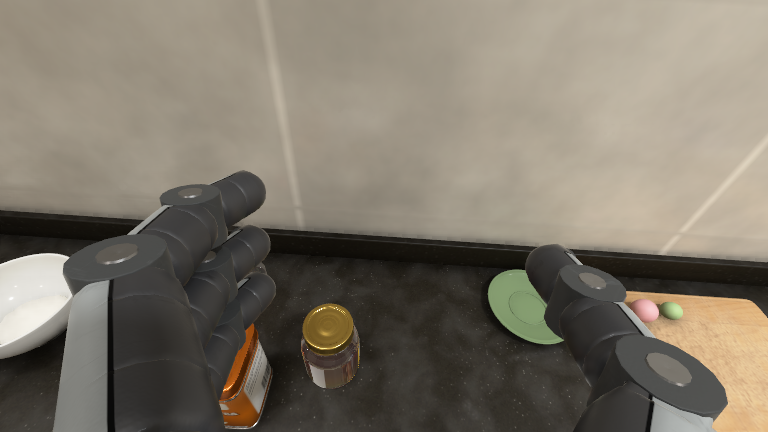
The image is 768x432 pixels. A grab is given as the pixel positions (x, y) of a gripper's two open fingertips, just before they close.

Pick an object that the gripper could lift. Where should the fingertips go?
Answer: [[293, 350], [366, 334]]

